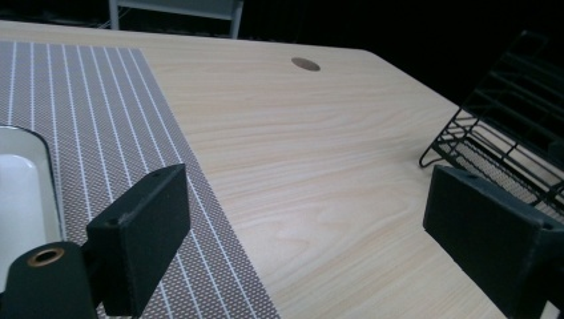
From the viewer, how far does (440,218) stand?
90mm

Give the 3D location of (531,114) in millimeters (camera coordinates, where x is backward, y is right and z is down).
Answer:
(-1006, 876, -158)

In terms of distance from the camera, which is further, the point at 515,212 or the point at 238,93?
the point at 238,93

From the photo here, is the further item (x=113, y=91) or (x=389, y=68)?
(x=389, y=68)

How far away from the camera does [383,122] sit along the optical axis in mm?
379

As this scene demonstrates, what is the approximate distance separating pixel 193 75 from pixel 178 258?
9.34 inches

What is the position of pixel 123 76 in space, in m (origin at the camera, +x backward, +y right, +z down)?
(-0.294, -0.163, -0.086)

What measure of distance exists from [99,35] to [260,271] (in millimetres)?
351

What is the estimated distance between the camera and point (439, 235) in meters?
0.091

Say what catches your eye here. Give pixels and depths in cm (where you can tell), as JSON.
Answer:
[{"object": "tray", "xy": [27, 185], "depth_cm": 17.3}, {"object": "rack", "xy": [512, 133]}]

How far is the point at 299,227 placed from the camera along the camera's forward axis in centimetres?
20.6

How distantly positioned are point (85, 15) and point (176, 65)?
2054 mm

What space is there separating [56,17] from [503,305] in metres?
2.437

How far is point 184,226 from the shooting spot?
0.293 ft

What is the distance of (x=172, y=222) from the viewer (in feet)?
0.267

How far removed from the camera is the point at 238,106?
1.018 ft

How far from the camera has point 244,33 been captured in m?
2.450
